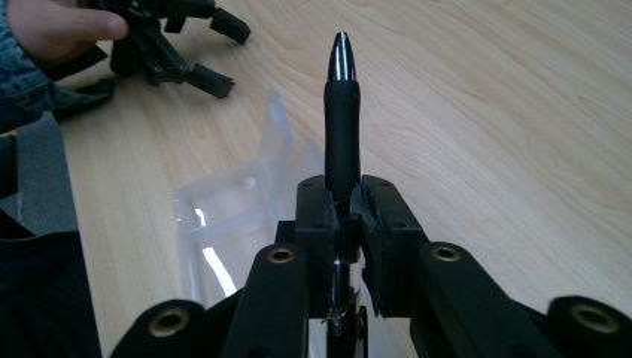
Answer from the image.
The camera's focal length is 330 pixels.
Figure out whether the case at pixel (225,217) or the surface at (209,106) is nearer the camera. case at pixel (225,217)
